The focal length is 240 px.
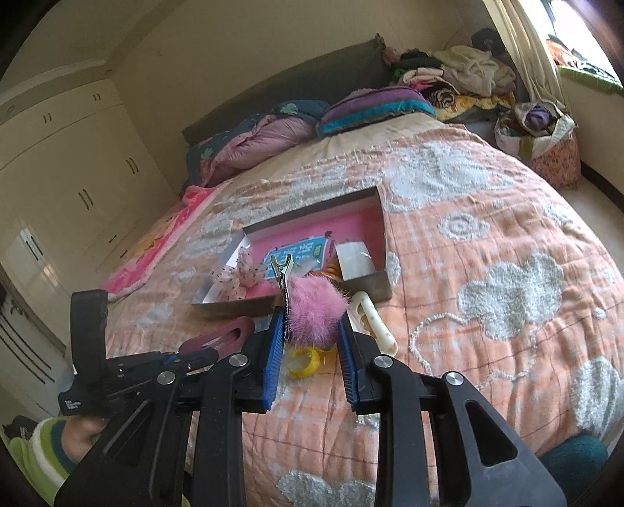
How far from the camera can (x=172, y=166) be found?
2.504m

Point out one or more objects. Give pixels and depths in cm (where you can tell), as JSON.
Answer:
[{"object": "pink pom-pom hair clip", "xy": [314, 306], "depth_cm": 11.4}, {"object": "grey box", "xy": [367, 283], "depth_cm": 24.2}, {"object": "wardrobe", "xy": [59, 176]}]

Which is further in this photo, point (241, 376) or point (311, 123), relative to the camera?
point (311, 123)

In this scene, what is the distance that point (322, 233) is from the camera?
1.383 feet

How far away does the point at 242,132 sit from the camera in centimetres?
132.1

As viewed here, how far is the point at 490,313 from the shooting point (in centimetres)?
18.4

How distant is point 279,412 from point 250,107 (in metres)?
2.323

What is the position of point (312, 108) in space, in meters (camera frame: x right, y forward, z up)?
(0.011, 1.242, 0.884)

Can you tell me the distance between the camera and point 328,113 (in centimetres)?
114.2

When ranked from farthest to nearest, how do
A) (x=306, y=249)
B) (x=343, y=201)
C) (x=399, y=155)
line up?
(x=399, y=155), (x=343, y=201), (x=306, y=249)

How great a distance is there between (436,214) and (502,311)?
7.58 inches

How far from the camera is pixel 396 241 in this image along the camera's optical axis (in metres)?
0.322

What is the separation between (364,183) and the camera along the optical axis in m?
0.525

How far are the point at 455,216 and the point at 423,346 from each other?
8.20 inches

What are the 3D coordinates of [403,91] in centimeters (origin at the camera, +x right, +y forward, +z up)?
(49.5, 97.8, 87.0)

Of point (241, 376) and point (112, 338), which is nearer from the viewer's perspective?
point (241, 376)

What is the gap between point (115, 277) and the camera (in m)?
0.945

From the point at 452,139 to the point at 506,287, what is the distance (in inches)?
21.33
